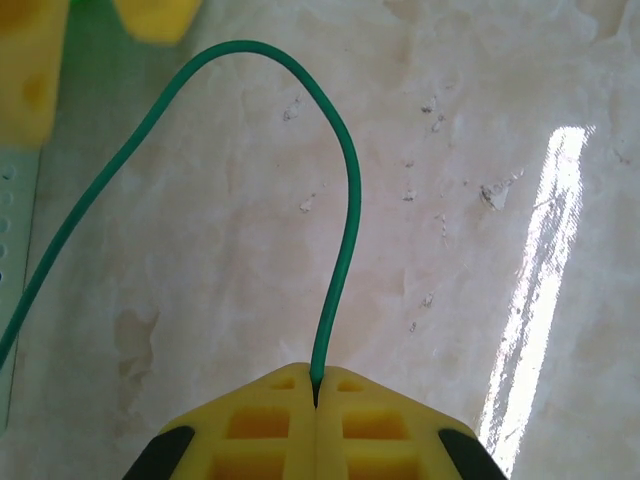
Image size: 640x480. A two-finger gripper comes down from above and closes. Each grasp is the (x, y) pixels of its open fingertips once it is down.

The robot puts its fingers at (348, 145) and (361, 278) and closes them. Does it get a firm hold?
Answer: Yes

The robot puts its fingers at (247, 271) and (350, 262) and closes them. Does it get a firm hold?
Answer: No

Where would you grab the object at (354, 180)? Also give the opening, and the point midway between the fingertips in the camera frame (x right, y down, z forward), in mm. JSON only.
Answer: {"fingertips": [[302, 237], [404, 167]], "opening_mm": 55, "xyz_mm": [18, -18, 177]}

